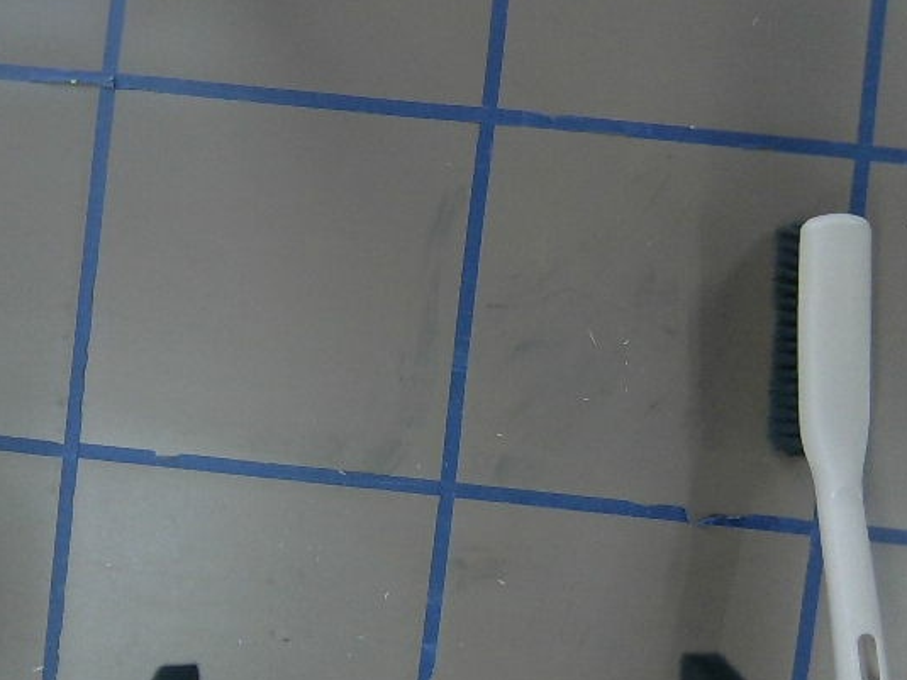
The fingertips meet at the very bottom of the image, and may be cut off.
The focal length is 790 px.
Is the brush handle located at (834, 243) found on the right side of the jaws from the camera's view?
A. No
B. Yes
B. Yes
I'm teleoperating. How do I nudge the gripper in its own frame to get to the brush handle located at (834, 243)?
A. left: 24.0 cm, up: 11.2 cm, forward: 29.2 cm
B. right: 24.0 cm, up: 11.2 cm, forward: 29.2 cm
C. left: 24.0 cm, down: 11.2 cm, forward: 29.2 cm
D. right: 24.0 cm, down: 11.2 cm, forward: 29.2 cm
B. right: 24.0 cm, up: 11.2 cm, forward: 29.2 cm
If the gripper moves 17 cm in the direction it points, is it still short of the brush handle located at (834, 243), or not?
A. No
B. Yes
B. Yes
